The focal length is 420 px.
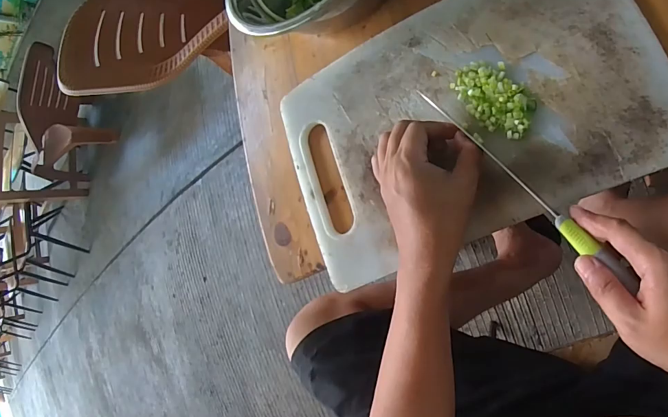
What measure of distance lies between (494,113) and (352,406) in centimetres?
37.1

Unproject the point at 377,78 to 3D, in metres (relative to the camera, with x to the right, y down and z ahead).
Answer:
(0.039, -0.139, 0.437)

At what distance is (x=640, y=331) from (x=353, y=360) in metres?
0.354

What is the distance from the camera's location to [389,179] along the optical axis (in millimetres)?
360

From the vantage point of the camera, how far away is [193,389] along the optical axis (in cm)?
158.2

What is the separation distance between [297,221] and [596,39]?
37.1 centimetres

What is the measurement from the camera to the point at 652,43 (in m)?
0.279

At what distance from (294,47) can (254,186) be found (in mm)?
183

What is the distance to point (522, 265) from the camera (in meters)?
0.647

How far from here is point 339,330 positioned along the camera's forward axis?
523mm

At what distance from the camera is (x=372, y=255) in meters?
0.430

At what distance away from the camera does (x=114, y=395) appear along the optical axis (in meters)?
2.092

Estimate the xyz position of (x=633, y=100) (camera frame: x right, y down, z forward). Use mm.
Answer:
(245, -106, 291)

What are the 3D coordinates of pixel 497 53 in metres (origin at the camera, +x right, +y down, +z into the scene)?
(0.144, -0.155, 0.367)

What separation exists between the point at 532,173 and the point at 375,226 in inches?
6.50

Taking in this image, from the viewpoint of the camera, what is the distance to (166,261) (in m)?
1.671

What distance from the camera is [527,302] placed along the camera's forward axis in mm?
870
